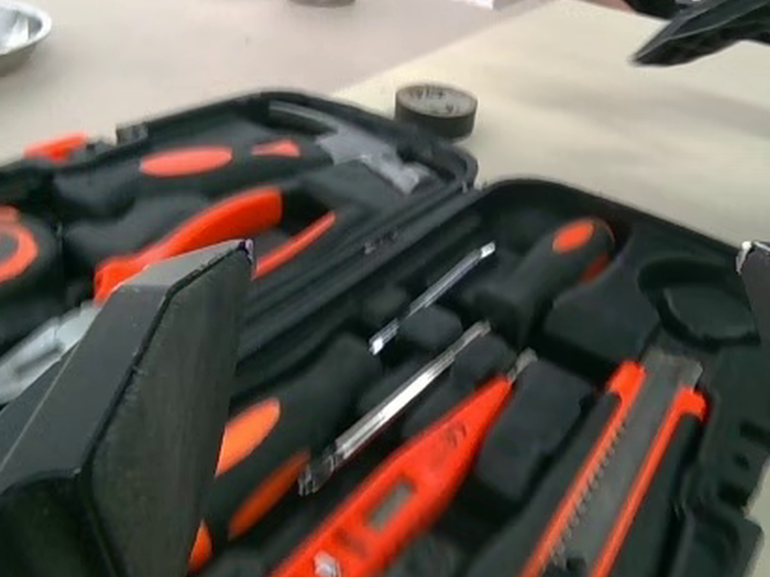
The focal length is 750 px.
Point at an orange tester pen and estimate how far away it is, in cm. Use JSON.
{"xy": [375, 517], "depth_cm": 17.8}
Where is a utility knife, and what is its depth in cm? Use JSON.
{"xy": [600, 489], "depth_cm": 19.5}
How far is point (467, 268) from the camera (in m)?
0.289
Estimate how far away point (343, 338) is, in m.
0.232
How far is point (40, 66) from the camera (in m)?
0.480
